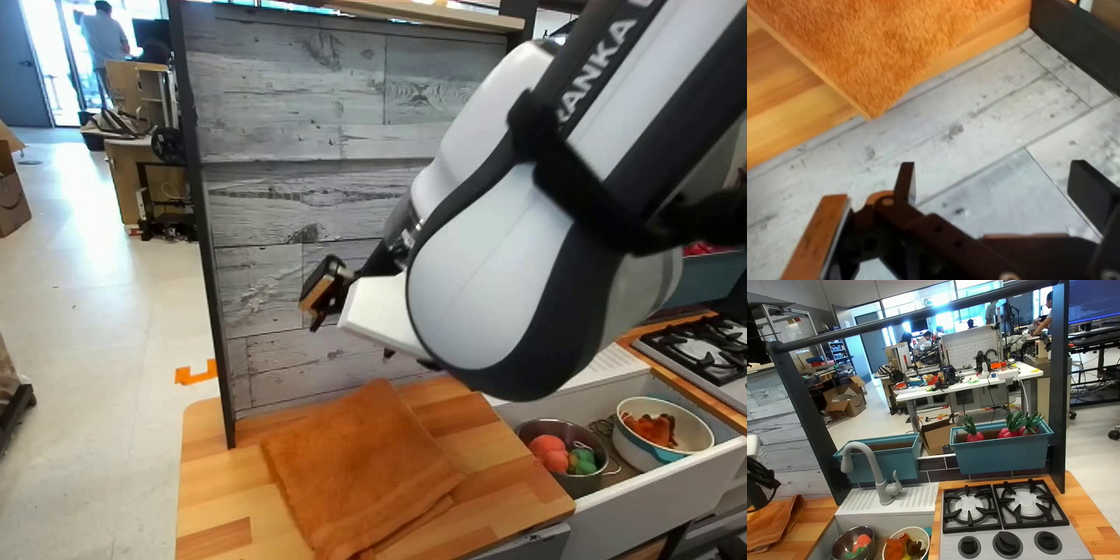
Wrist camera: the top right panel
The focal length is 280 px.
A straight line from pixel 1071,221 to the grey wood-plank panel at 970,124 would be 11 cm long.
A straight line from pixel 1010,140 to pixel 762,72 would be 20 cm long.
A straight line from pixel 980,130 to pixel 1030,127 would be 4 cm long.
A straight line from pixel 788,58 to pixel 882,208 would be 17 cm long.
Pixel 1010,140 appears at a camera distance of 23 cm.
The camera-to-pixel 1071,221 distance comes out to 19 cm.
